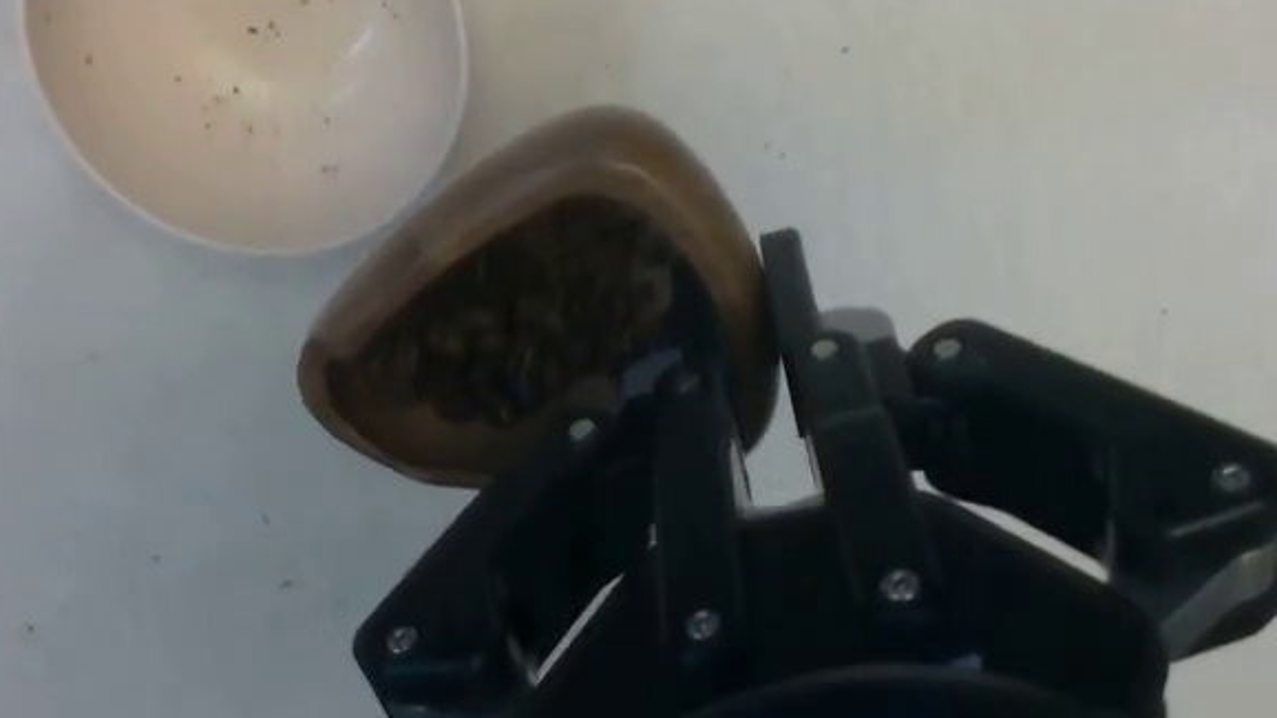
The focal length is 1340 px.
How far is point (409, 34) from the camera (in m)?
0.400
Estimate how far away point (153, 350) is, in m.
0.479
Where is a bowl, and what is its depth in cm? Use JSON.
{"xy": [264, 96], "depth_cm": 41.9}
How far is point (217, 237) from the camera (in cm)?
39.4
